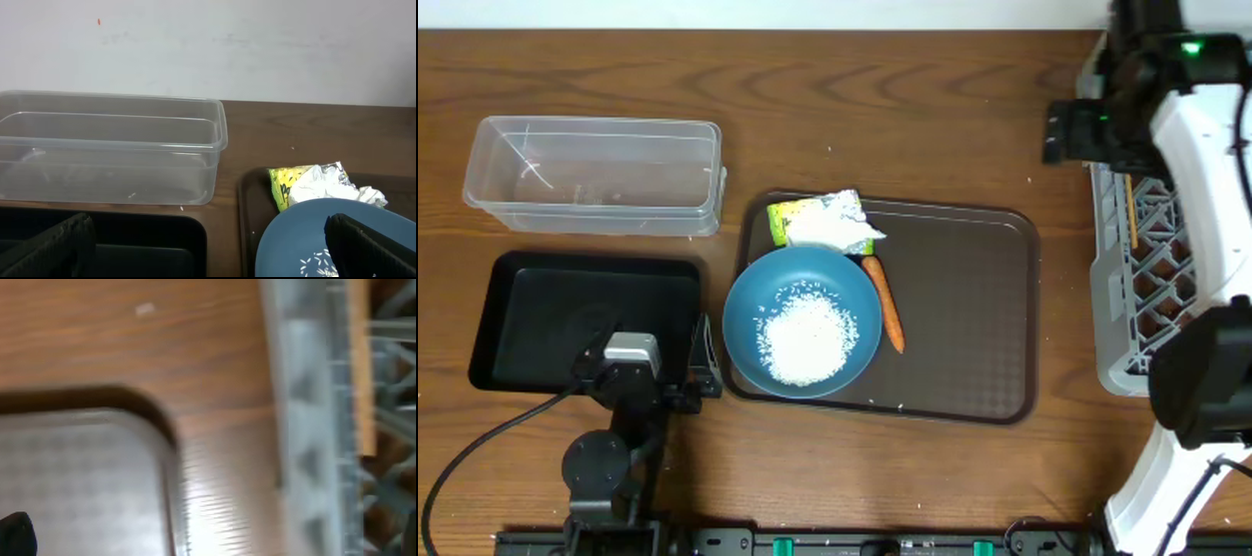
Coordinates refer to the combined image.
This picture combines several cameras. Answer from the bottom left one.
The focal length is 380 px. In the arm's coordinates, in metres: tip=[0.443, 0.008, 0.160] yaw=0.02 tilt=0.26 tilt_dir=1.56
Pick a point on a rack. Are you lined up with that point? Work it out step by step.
Rack: pixel (331, 371)
Going straight down, the gripper lands at: (209, 414)
Error right in the image ≈ 0.050 m
Error up in the image ≈ 0.038 m
Image right, in the arm's axes = (cos(yaw), sin(yaw)) = (cos(0.02), sin(0.02)) = (1.000, 0.020)
Image up, in the arm's axes = (-sin(yaw), cos(yaw)) = (-0.020, 1.000)
Move = error right × image right + error up × image up = 0.050 × (1.000, 0.020) + 0.038 × (-0.020, 1.000) = (0.049, 0.039) m
New position = tip + move = (0.443, 0.008) + (0.049, 0.039) = (0.492, 0.047) m
Distance to move = √(0.049² + 0.039²) = 0.063 m
Lined up (within 0.02 m)? 0.063 ≥ 0.02, so no
